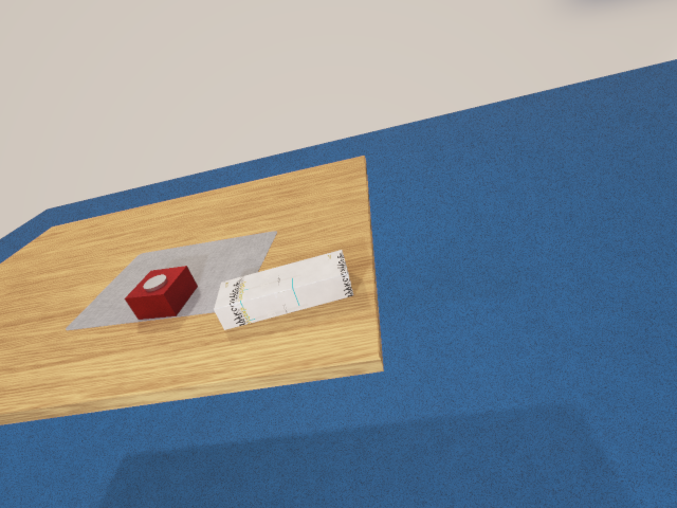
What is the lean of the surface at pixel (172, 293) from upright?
1 degree.

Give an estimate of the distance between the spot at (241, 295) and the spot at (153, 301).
19.6 centimetres.

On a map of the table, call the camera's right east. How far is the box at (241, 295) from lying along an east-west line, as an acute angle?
6 degrees.

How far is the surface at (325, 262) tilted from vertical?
90 degrees.

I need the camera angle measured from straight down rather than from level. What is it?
60 degrees.

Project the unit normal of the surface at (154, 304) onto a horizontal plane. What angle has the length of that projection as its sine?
90 degrees.

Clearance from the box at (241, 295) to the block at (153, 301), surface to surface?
10.5 centimetres.

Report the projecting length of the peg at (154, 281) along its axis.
0.7 centimetres.

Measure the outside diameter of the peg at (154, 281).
4.4 centimetres.

